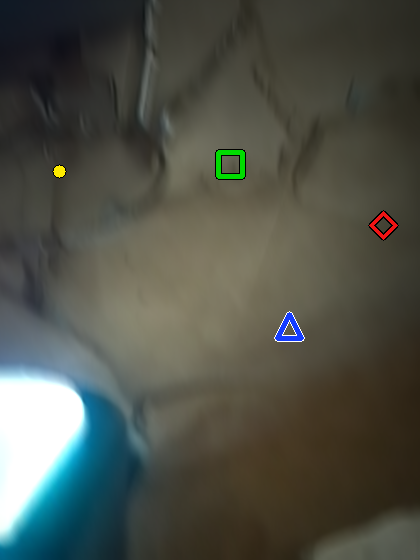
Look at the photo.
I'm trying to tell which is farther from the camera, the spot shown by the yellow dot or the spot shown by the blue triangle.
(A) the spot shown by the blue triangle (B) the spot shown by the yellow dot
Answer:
A
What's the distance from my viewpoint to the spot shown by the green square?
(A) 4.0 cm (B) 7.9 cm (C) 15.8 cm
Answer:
C
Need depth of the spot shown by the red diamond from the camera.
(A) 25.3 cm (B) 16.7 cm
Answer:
B
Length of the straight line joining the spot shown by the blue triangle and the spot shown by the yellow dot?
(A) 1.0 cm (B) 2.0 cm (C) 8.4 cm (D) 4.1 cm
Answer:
C
